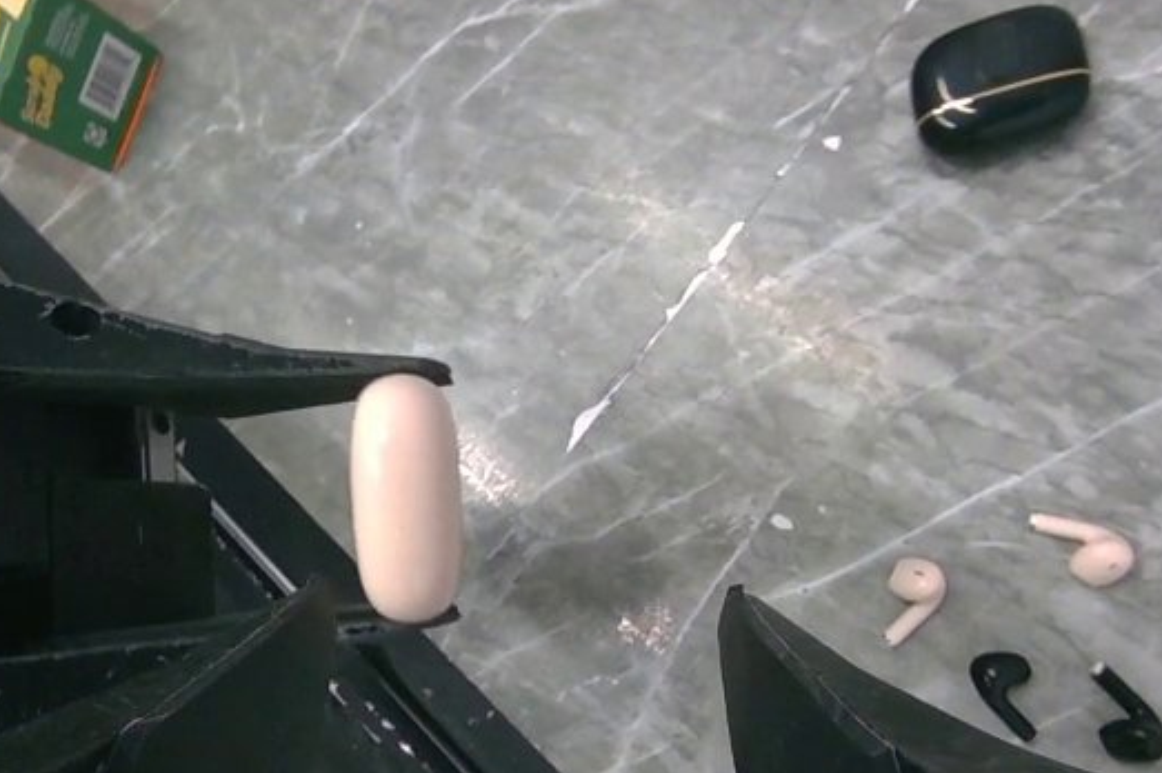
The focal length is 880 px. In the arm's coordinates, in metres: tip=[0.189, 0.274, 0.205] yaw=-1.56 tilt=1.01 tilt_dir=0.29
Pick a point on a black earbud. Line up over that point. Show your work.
Black earbud: pixel (998, 674)
Going straight down, the gripper lands at: (752, 590)
Offset right in the image ≈ 0.082 m
Offset up in the image ≈ -0.026 m
Image right, in the arm's axes = (cos(yaw), sin(yaw)) = (cos(-1.56), sin(-1.56)) = (0.011, -1.000)
Image up, in the arm's axes = (-sin(yaw), cos(yaw)) = (1.000, 0.011)
Move = offset right * image right + offset up * image up = 0.082 * (0.011, -1.000) + (-0.026) * (1.000, 0.011) = (-0.025, -0.082) m
New position = tip + move = (0.189, 0.274) + (-0.025, -0.082) = (0.164, 0.192) m
Length of the move = sqrt((-0.025)^2 + (-0.082)^2) = 0.086 m
Lined up already (within 0.02 m)? 0.086 >= 0.02, so no
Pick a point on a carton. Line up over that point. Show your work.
Carton: pixel (21, 52)
Going straight down, the gripper lands at: (752, 590)
Offset right in the image ≈ -0.317 m
Offset up in the image ≈ 0.245 m
Image right, in the arm's axes = (cos(yaw), sin(yaw)) = (cos(-1.56), sin(-1.56)) = (0.011, -1.000)
Image up, in the arm's axes = (-sin(yaw), cos(yaw)) = (1.000, 0.011)
Move = offset right * image right + offset up * image up = -0.317 * (0.011, -1.000) + 0.245 * (1.000, 0.011) = (0.242, 0.320) m
New position = tip + move = (0.189, 0.274) + (0.242, 0.320) = (0.431, 0.594) m
Length of the move = sqrt(0.242^2 + 0.320^2) = 0.401 m
Lined up already (within 0.02 m)? 0.401 >= 0.02, so no
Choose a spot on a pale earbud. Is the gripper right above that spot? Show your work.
Pale earbud: pixel (916, 580)
Going straight down, the gripper lands at: (752, 590)
Offset right in the image ≈ 0.057 m
Offset up in the image ≈ 0.004 m
Image right, in the arm's axes = (cos(yaw), sin(yaw)) = (cos(-1.56), sin(-1.56)) = (0.011, -1.000)
Image up, in the arm's axes = (-sin(yaw), cos(yaw)) = (1.000, 0.011)
Move = offset right * image right + offset up * image up = 0.057 * (0.011, -1.000) + 0.004 * (1.000, 0.011) = (0.005, -0.057) m
New position = tip + move = (0.189, 0.274) + (0.005, -0.057) = (0.194, 0.217) m
Length of the move = sqrt(0.005^2 + (-0.057)^2) = 0.057 m
Lined up (within 0.02 m)? 0.057 >= 0.02, so no
